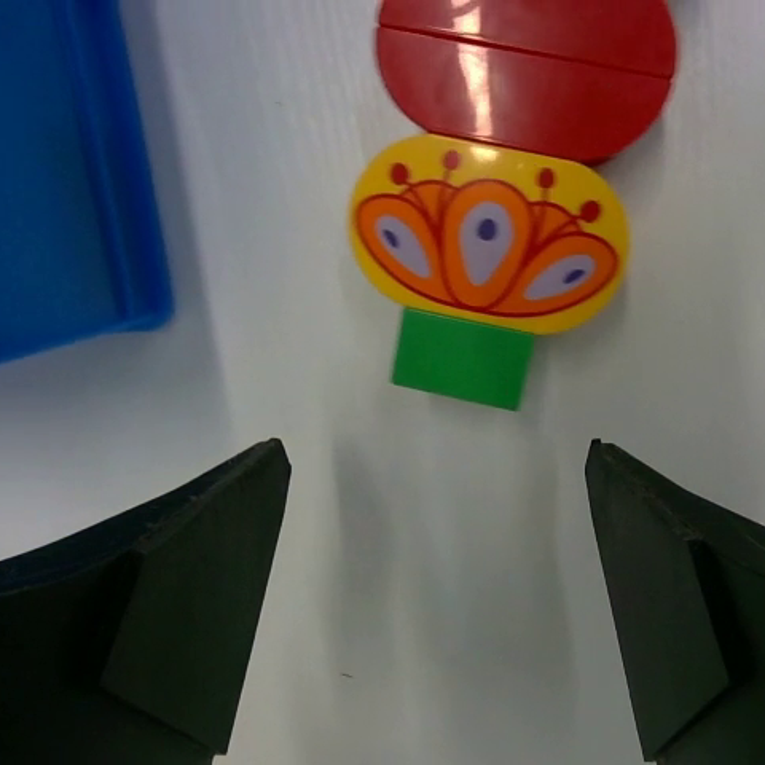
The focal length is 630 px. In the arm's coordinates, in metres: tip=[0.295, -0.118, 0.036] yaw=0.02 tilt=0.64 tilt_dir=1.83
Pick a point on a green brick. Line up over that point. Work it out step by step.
Green brick: at (451, 357)
Spot straight below the gripper: (460, 417)
Error right in the picture: about 0.003 m
Error up in the picture: about 0.024 m
Picture right, in the arm's axes = (cos(yaw), sin(yaw)) = (cos(0.02), sin(0.02)) = (1.000, 0.020)
Picture up, in the arm's axes = (-sin(yaw), cos(yaw)) = (-0.020, 1.000)
Move = error right * picture right + error up * picture up = 0.003 * (1.000, 0.020) + 0.024 * (-0.020, 1.000) = (0.003, 0.024) m
Goal = tip + move = (0.295, -0.118) + (0.003, 0.024) = (0.298, -0.094) m
Distance to move = sqrt(0.003^2 + 0.024^2) = 0.024 m
Lined up before the move (within 0.02 m)? 0.024 >= 0.02, so no
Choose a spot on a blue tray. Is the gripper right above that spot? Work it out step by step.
Blue tray: at (54, 246)
Spot straight below the gripper: (460, 417)
Error right in the picture: about -0.085 m
Error up in the picture: about 0.051 m
Picture right, in the arm's axes = (cos(yaw), sin(yaw)) = (cos(0.02), sin(0.02)) = (1.000, 0.020)
Picture up, in the arm's axes = (-sin(yaw), cos(yaw)) = (-0.020, 1.000)
Move = error right * picture right + error up * picture up = -0.085 * (1.000, 0.020) + 0.051 * (-0.020, 1.000) = (-0.086, 0.049) m
Goal = tip + move = (0.295, -0.118) + (-0.086, 0.049) = (0.209, -0.069) m
Distance to move = sqrt((-0.086)^2 + 0.049^2) = 0.099 m
Lined up (within 0.02 m)? 0.099 >= 0.02, so no
